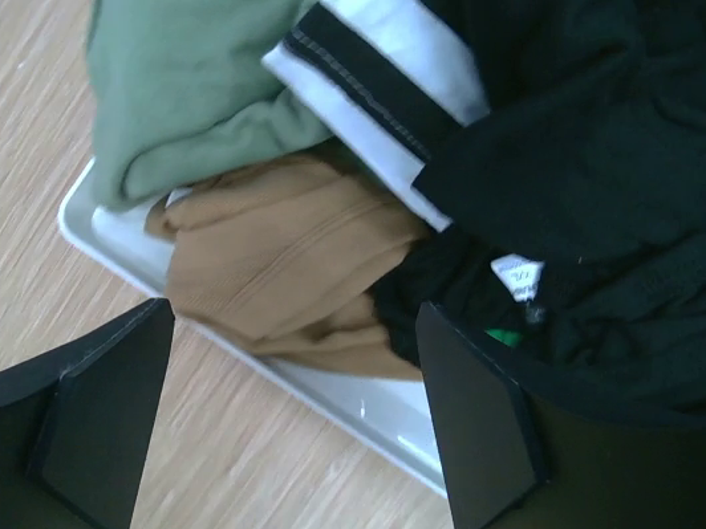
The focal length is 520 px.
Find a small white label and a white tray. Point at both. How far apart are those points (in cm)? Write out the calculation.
Small white label: at (515, 271), depth ≈ 19.6 cm
White tray: at (382, 412), depth ≈ 25.5 cm
Difference in the image plane ≈ 8.3 cm
Depth difference = 25.5 - 19.6 = 5.9 cm
Total distance = √(difference in the image plane² + depth difference²) = √(8.3² + 5.9²) = 10.2 cm
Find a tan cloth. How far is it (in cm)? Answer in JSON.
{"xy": [285, 240], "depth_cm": 22.6}
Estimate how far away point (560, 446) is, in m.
0.069
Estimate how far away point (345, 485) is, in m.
0.294
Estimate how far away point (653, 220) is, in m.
0.159
